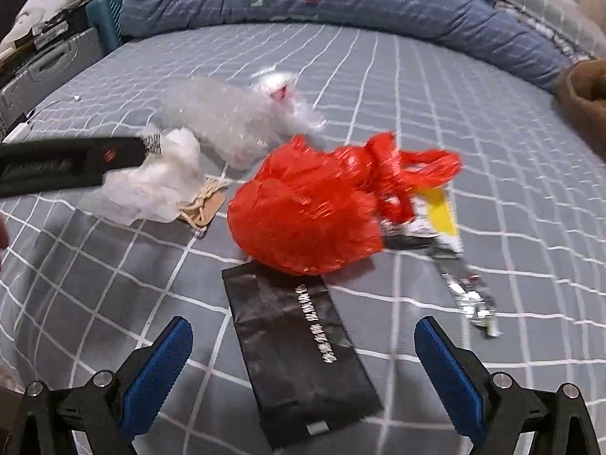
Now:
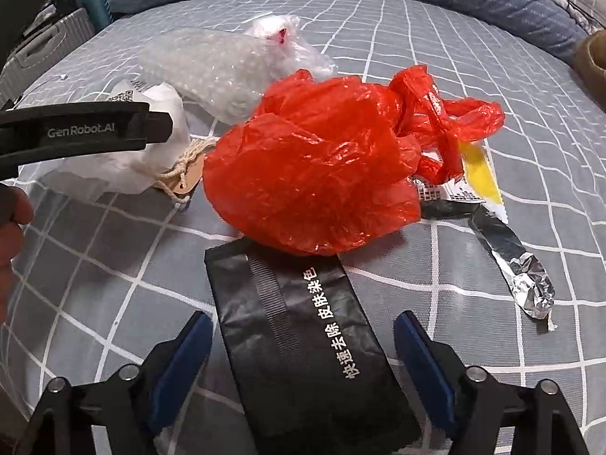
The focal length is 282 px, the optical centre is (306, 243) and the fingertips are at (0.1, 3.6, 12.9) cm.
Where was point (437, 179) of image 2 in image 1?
[398, 220]
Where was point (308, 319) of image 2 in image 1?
[298, 321]
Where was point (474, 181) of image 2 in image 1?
[434, 218]
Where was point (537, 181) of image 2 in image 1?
[494, 215]
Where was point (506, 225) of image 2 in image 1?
[458, 254]
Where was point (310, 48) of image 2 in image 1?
[306, 103]
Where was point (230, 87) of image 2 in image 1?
[241, 139]
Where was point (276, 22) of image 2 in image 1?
[278, 79]
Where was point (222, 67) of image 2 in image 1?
[234, 121]
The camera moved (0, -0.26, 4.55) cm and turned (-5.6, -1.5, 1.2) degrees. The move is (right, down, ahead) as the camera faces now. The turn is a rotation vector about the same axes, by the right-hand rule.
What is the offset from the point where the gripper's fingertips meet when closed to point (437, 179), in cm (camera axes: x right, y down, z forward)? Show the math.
In image 1: (398, 220)
Lens distortion: too large to triangulate
Estimated depth ≈ 11.7 cm
Right of the camera ≈ 6.0 cm
Down from the camera ≈ -2.9 cm
From the fingertips = (right, down, depth) - fingertips = (6.0, -2.9, 11.7) - (0.1, 3.6, 12.9) = (5.9, -6.5, -1.2) cm
Between the fingers? no
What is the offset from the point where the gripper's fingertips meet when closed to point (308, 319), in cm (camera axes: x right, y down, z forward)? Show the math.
In image 1: (298, 321)
Lens distortion: small
With the camera's turn undone = (298, 321) rotated by (5.6, 1.5, -1.2) degrees = (307, 292)
Parallax in y = 292 - 319 = -27 px
Pixels from centre = 292 - 243 = 49 px
Depth = (focal length × move down - pixels from centre × move ahead) / parallax = (282 × (-0.26) - 49 × 4.55) / (-27) = (-73.32 - 222.95) / (-27) = -296.27 / (-27) = 11.0 cm
Right of the camera = (x - centre x) × depth / focal length = (308 - 306) × 11.0 / 282 = 0.1 cm
Down from the camera = (y - centre y) × depth / focal length = (319 - 243) × 11.0 / 282 = 3.0 cm
From the fingertips = (right, down, depth) - fingertips = (0.1, 3.0, 11.0) - (0.1, 3.6, 12.9) = (0.0, -0.6, -1.9) cm
Between the fingers? maybe
